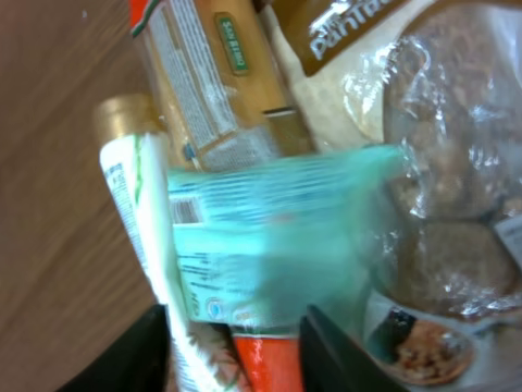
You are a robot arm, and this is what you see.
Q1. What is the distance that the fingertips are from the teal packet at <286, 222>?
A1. 0.067 meters

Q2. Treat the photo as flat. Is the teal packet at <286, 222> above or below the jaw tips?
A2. above

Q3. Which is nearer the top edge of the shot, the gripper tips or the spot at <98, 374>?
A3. the gripper tips

